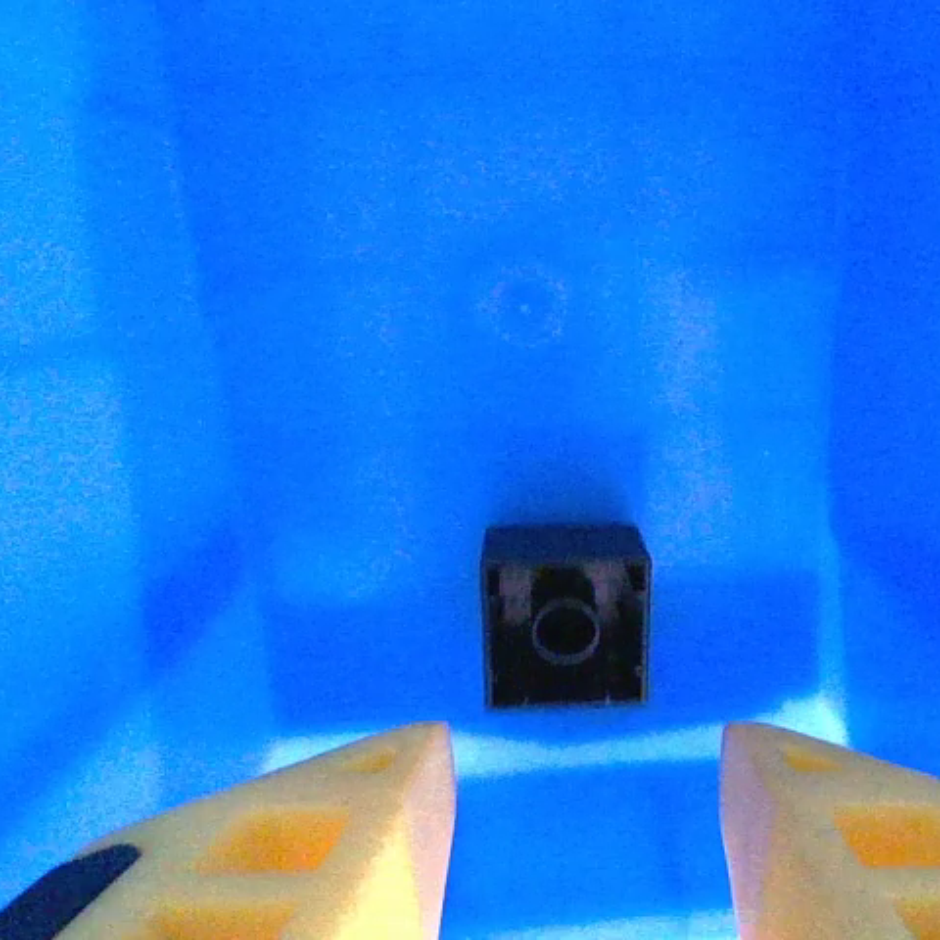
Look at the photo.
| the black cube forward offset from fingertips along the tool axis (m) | 0.05 |
